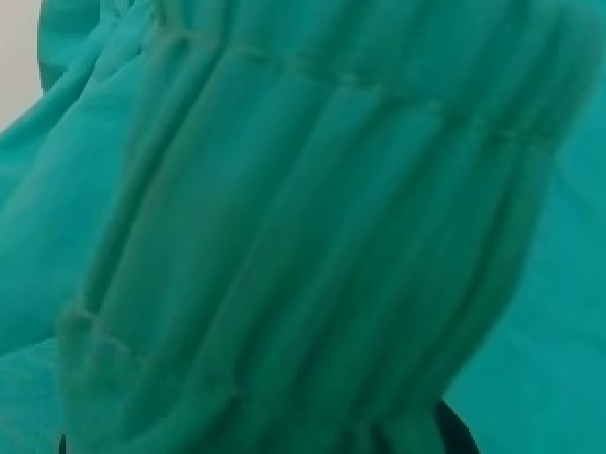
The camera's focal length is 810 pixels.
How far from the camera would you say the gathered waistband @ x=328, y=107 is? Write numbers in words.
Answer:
Six centimetres.
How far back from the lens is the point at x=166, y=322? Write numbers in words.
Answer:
Six centimetres.
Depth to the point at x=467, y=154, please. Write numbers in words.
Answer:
Six centimetres.
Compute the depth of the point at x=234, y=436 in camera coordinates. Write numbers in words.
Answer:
Six centimetres.
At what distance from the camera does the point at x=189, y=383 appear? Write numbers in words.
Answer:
Six centimetres.
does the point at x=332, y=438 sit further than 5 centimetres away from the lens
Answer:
Yes.
